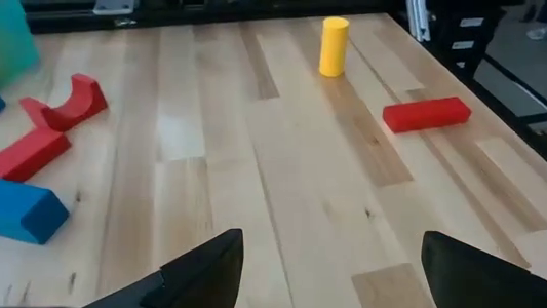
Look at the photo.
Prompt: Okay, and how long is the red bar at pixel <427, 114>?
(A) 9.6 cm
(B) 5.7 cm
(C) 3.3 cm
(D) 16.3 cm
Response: A

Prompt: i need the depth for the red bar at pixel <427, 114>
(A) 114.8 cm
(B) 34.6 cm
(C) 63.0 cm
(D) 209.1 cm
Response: B

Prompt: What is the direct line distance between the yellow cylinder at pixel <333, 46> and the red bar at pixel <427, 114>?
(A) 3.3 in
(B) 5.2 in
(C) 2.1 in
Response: B

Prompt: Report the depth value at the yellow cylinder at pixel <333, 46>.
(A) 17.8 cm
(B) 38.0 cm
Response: B

